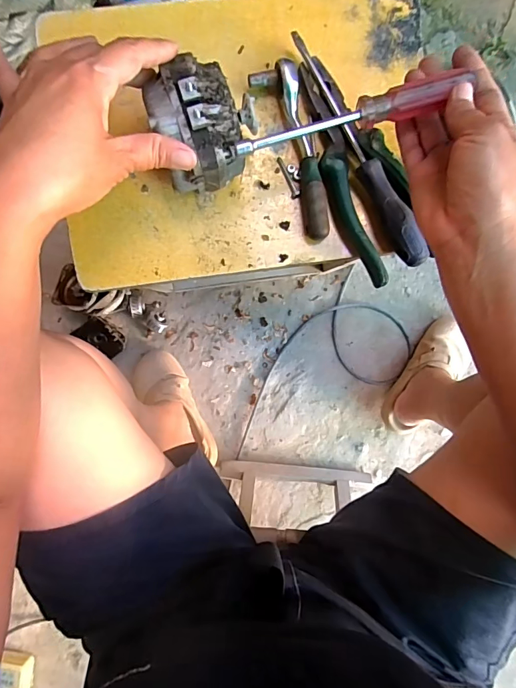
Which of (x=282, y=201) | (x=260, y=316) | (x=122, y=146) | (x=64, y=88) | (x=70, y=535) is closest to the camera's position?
(x=64, y=88)

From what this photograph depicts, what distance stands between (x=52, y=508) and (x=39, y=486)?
0.069 ft

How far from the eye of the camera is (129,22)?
360mm

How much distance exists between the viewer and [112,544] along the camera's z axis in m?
0.357

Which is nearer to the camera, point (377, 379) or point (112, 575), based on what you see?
point (112, 575)

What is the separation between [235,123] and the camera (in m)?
0.302

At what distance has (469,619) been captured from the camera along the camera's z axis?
1.168 ft

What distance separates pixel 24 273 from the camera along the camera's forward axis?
0.245 metres

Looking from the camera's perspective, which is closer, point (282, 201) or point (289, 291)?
point (282, 201)

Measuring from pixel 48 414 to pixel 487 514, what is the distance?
365 millimetres

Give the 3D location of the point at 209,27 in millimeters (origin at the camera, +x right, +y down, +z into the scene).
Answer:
(-42, -273, 364)

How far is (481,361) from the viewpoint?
0.975 feet

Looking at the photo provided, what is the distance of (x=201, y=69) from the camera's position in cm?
29.5

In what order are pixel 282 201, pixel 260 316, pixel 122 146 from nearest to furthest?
pixel 122 146 → pixel 282 201 → pixel 260 316

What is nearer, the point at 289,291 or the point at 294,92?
the point at 294,92

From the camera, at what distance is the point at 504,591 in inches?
13.60

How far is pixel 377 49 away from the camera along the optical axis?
37.7 cm

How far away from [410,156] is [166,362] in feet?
1.849

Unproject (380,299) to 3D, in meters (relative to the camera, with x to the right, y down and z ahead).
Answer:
(0.242, -0.087, 0.830)

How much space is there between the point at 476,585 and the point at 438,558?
0.033m

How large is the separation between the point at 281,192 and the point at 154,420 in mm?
357

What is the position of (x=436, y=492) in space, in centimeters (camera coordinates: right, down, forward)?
(16.9, 14.1, 39.8)

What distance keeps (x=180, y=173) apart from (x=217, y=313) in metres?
0.498
